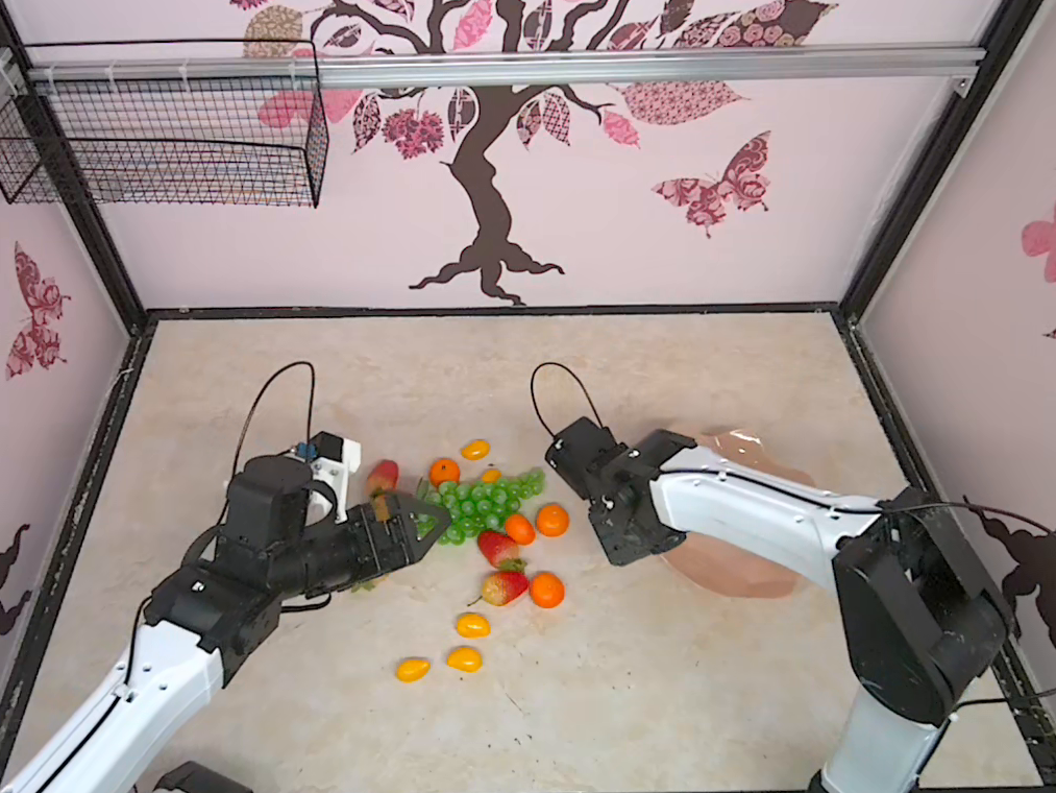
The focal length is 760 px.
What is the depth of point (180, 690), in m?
0.51
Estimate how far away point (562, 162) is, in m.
1.08
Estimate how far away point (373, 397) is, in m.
1.13
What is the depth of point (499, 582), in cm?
91.2
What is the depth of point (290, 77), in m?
0.92
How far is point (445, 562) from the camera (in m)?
0.96
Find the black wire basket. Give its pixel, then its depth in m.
(122, 109), 0.943 m
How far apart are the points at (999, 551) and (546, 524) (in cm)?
57.3
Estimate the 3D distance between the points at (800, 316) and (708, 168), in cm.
31.4
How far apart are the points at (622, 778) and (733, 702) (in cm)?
15.4
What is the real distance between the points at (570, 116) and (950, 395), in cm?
67.1
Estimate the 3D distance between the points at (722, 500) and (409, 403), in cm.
60.7
